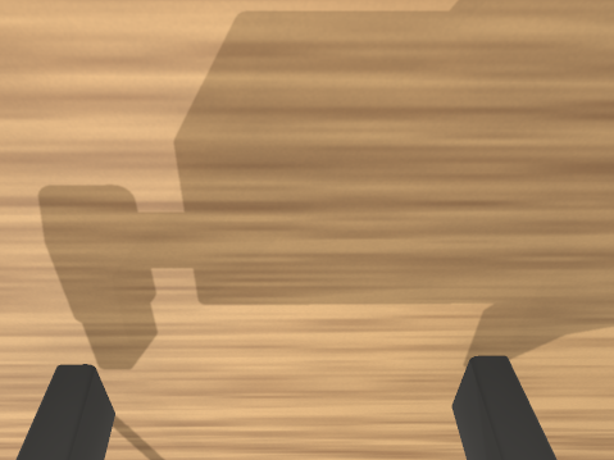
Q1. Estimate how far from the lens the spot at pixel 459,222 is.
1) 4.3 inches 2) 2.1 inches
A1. 1

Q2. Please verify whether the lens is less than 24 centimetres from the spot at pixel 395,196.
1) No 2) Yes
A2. 2

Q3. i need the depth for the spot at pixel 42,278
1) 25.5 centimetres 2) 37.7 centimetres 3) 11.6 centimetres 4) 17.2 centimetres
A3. 3

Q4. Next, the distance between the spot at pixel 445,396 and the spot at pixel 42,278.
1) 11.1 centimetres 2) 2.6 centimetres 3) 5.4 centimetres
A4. 1

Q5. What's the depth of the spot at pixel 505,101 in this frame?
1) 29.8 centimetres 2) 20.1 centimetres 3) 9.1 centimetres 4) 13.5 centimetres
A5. 3

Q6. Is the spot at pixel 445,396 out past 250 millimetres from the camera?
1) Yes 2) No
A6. 2

